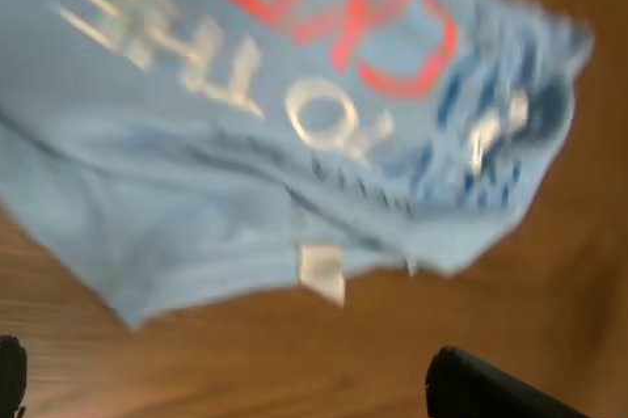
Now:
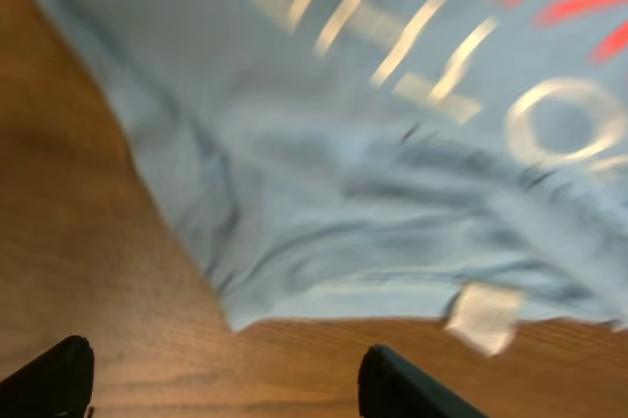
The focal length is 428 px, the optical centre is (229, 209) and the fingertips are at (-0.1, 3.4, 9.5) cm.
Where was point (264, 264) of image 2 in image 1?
[135, 257]
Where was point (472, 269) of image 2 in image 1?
[299, 233]
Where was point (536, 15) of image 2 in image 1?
[287, 37]
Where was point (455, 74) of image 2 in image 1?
[242, 81]
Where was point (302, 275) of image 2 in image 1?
[172, 262]
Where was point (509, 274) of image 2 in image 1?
[324, 234]
